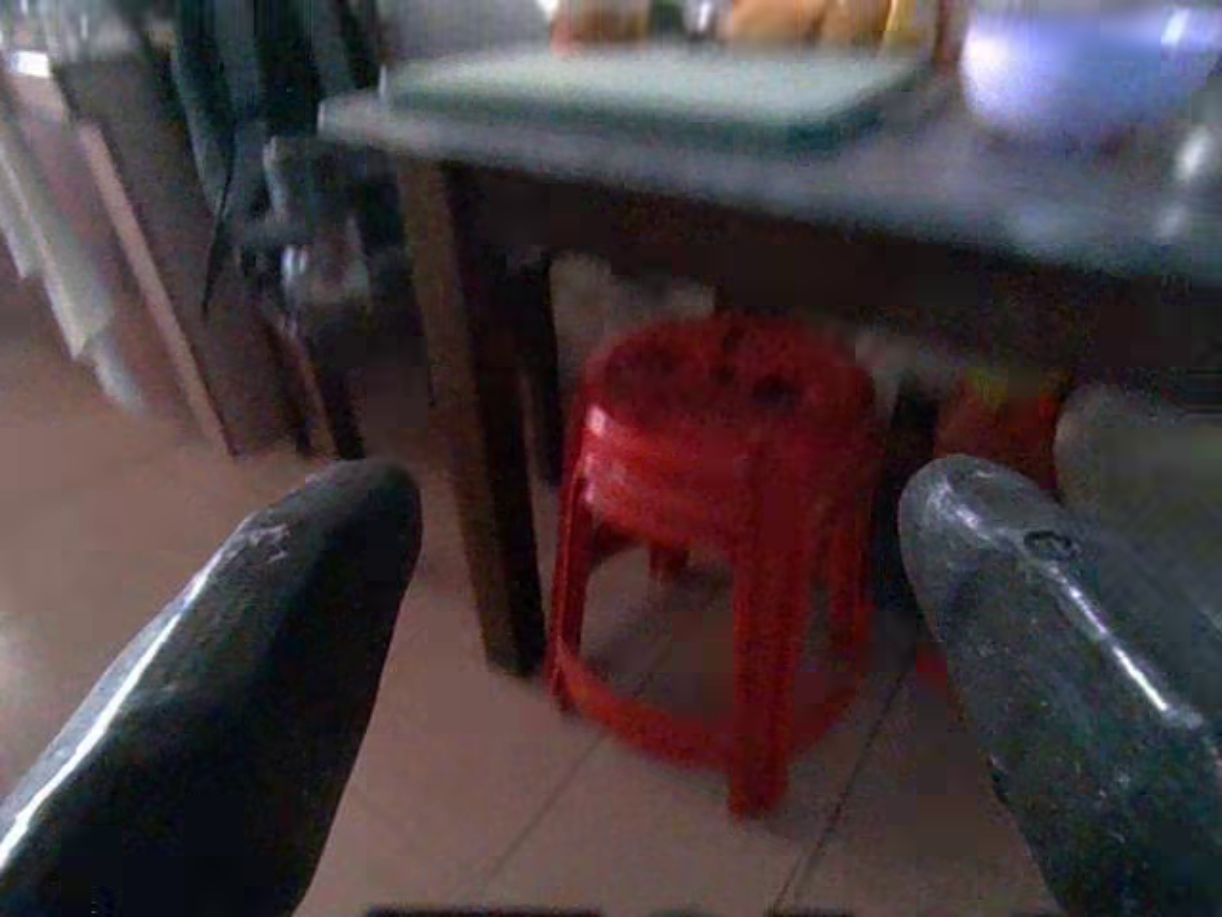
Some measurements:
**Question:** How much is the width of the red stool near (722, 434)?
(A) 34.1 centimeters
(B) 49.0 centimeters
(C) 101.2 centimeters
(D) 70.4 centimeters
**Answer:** A

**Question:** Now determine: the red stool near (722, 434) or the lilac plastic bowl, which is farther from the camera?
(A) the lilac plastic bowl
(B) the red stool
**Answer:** B

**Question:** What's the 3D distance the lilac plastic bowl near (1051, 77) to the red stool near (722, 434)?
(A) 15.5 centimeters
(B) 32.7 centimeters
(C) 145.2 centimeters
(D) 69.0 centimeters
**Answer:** B

